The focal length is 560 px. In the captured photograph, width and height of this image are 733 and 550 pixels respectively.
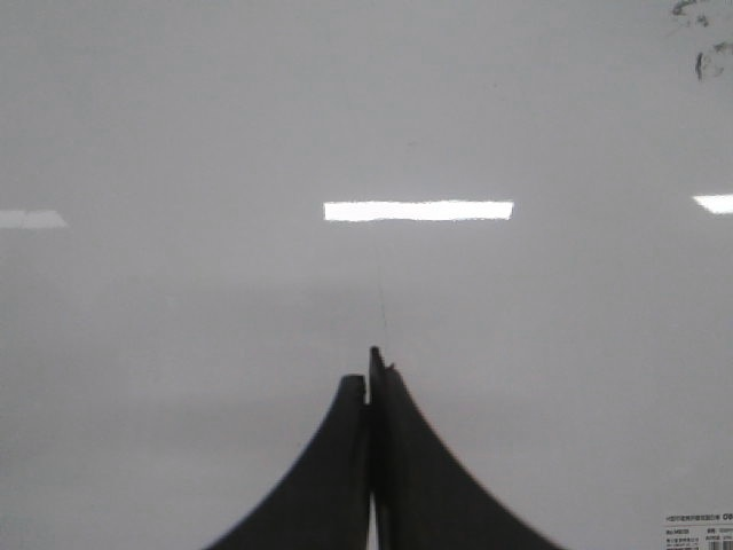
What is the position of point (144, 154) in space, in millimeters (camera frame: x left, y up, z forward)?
(122, 60, 317)

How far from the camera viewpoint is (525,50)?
0.313 meters

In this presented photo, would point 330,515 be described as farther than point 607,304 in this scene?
No

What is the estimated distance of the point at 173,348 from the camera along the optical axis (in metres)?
0.308

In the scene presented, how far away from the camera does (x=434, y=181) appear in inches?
12.00

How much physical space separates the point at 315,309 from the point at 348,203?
0.060m

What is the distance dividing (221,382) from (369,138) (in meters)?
0.154

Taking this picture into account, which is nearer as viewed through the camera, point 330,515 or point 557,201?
point 330,515

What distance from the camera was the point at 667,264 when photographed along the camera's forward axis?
297 millimetres

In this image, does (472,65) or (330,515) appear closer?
(330,515)

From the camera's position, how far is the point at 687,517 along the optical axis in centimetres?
28.7

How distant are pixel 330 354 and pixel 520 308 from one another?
0.337 feet

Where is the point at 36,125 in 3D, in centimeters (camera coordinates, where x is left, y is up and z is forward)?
(18.4, 7.7, 32.0)

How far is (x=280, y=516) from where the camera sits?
6.8 centimetres

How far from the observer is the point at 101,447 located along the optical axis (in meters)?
0.309

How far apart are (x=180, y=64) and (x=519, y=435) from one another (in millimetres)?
271

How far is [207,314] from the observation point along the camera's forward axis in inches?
12.10

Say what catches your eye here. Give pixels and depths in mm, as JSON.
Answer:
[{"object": "faint hairline", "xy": [380, 300], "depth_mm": 298}, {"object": "bare whiteboard", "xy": [172, 345], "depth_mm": 309}]
